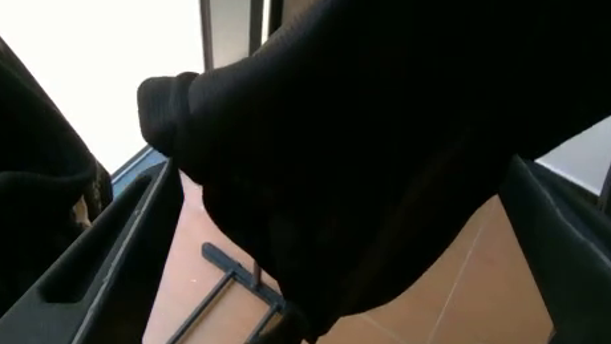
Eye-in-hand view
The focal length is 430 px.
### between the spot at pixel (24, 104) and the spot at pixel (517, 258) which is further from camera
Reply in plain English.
When the spot at pixel (24, 104) and the spot at pixel (517, 258) are compared by camera distance, the farther is the spot at pixel (517, 258).

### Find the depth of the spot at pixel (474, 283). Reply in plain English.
The camera is separated from the spot at pixel (474, 283) by 1.31 metres.

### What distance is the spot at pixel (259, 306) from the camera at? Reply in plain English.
The camera sees the spot at pixel (259, 306) at a depth of 1.25 metres.

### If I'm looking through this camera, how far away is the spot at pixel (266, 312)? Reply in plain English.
The spot at pixel (266, 312) sits 1.24 metres from the camera.

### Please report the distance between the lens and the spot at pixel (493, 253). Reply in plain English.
In camera coordinates, the spot at pixel (493, 253) has a depth of 1.38 metres.

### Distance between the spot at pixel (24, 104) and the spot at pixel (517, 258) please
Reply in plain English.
Measured point to point, the spot at pixel (24, 104) and the spot at pixel (517, 258) are 1.43 metres apart.

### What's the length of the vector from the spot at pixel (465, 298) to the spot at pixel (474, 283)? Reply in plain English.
The segment joining the spot at pixel (465, 298) and the spot at pixel (474, 283) has a length of 0.06 metres.

